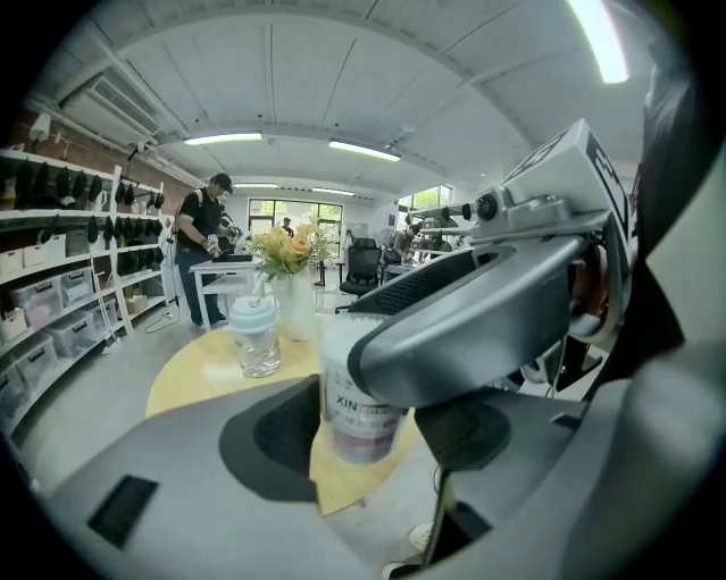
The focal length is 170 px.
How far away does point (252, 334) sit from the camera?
0.861ft

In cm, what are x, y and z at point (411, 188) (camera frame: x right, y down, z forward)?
(134.5, -280.2, 425.8)

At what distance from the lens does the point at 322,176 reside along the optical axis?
395.4cm

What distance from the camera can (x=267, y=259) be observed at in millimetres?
352

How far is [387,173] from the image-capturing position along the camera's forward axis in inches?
145.78

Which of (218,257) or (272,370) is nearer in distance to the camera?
(272,370)

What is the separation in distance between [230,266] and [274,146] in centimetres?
282.3

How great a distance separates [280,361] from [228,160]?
4.679 metres

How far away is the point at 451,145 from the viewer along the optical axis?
2.201m

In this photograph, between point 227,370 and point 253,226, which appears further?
point 253,226

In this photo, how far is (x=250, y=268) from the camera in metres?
1.363

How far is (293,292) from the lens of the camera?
39.9 centimetres

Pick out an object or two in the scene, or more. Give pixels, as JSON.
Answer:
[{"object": "pink-lettered label", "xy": [360, 413]}, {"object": "person", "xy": [205, 250]}]

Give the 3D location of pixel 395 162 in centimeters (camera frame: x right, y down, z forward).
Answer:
(69.6, -270.9, 313.3)

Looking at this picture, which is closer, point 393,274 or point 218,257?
point 218,257

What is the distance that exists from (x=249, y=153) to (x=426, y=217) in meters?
4.019

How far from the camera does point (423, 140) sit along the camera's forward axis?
2217mm

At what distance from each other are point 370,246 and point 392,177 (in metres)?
2.757
